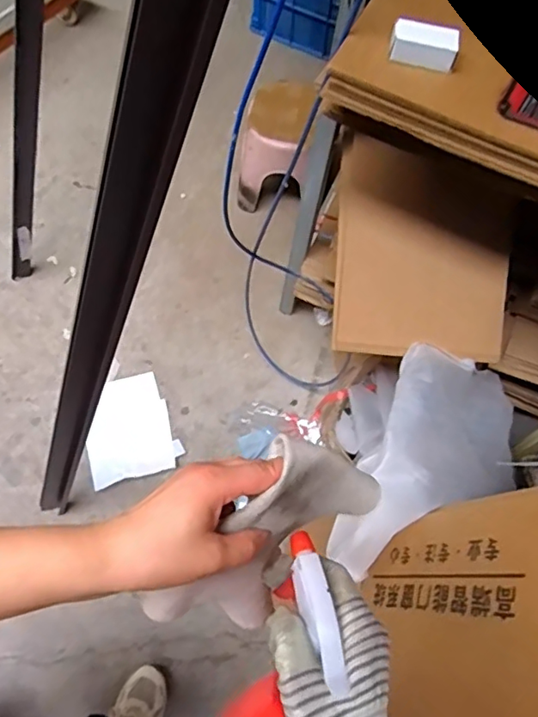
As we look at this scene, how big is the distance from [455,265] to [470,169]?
181 millimetres

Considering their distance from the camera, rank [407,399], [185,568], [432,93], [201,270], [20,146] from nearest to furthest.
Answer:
[185,568] < [432,93] < [407,399] < [20,146] < [201,270]

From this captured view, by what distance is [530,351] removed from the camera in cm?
121.7

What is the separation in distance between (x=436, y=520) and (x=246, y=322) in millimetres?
860

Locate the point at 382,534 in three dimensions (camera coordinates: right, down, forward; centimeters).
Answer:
(18.6, 28.9, 88.9)

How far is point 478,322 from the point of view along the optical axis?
106.6cm

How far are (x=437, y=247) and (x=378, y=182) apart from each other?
0.578ft

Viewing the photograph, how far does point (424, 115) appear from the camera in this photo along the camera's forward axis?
2.379 ft

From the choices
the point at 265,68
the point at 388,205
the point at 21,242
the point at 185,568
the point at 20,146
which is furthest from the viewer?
the point at 265,68

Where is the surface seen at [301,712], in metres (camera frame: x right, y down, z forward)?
(0.018, 0.197, 0.301)

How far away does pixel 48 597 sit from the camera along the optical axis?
299mm

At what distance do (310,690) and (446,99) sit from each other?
2.322ft

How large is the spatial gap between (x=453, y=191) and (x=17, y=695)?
1.382 meters

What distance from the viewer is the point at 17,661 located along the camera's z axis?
1182mm

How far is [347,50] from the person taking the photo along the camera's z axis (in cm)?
73.1

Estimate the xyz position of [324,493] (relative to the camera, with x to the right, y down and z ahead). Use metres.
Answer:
(0.039, 0.095, 0.379)

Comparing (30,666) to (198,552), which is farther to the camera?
(30,666)

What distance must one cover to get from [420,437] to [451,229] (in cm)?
41.8

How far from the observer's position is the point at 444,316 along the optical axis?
109.4 centimetres

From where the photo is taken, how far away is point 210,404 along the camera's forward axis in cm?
150.8

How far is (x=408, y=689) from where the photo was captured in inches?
30.47

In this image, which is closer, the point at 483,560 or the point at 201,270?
the point at 483,560

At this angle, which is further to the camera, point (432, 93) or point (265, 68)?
point (265, 68)
